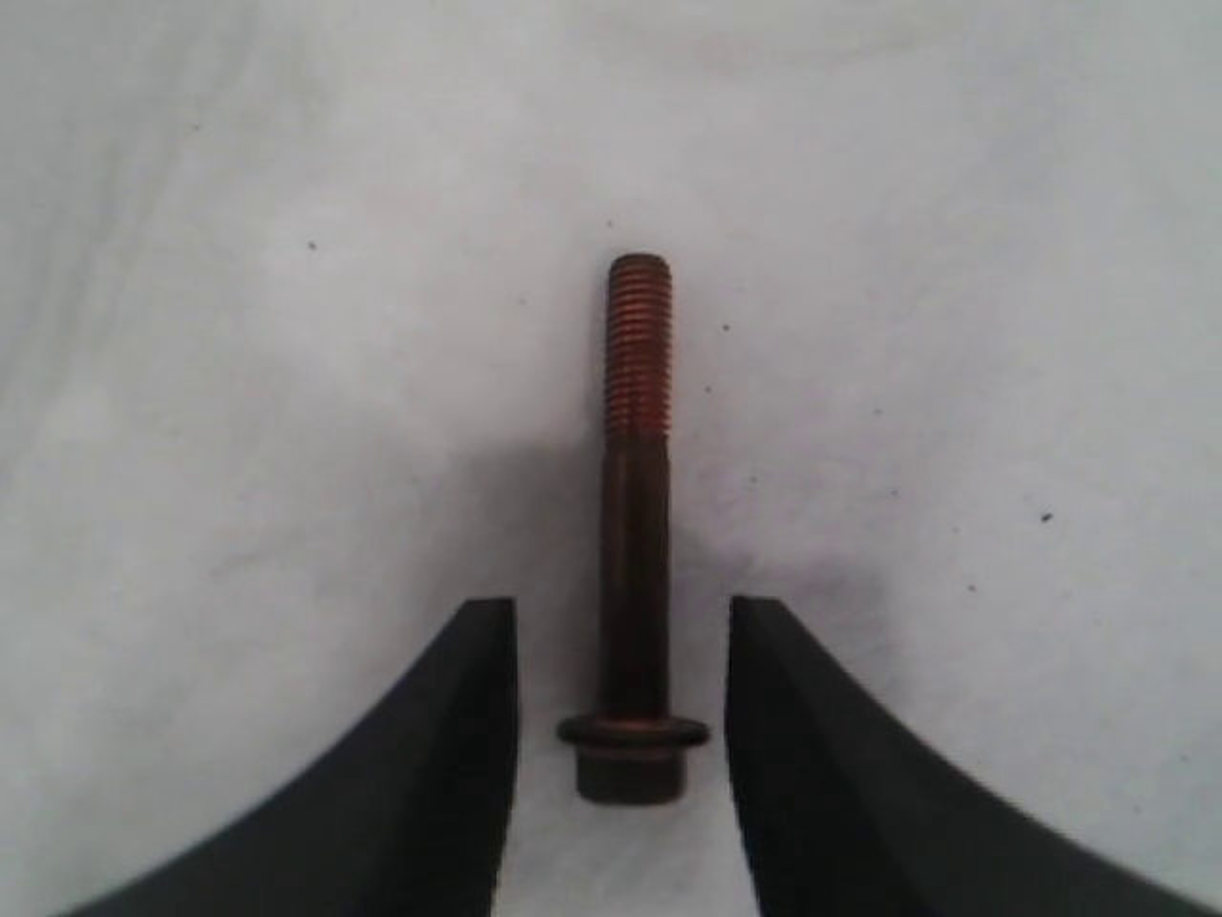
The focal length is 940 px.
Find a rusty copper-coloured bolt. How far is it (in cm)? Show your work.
Pixel: (631, 744)
Opposite edges: (632, 255), (632, 803)
Apparent size = 803 − 255 = 548 px
True size ≈ 7.0 cm
Distance = focal length × true size ÷ apparent size = 940 × 7.0 ÷ 548 = 12.0 cm
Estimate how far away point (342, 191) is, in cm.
12.7
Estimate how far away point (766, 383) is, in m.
0.136
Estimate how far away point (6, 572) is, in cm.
11.7
